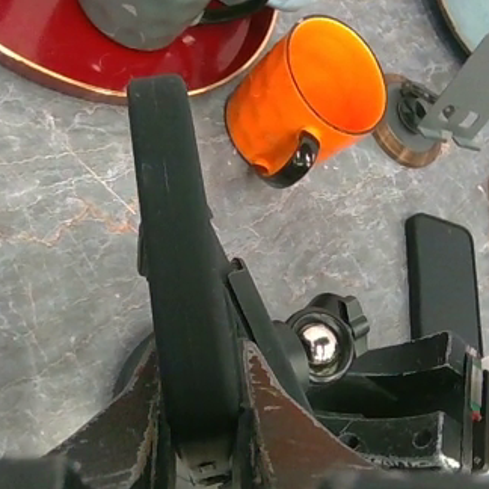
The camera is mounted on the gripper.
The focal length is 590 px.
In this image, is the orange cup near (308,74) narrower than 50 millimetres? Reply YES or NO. NO.
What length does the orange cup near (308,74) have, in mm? I'd guess 117 millimetres.
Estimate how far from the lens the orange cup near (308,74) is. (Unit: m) It's roughly 0.446 metres from the lens.
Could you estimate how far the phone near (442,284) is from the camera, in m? The phone near (442,284) sits about 0.505 metres away.
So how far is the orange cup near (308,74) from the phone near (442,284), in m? About 0.210 metres apart.
